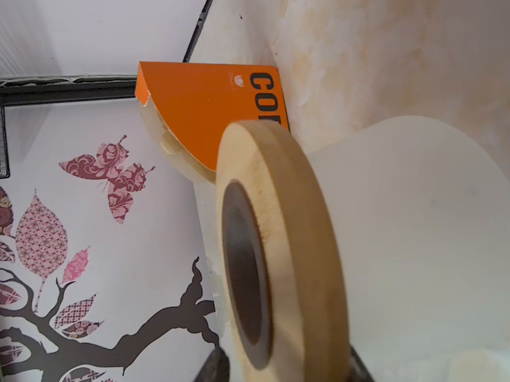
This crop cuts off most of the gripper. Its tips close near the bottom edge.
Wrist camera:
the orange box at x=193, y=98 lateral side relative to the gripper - Left
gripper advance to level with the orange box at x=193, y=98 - 7 inches
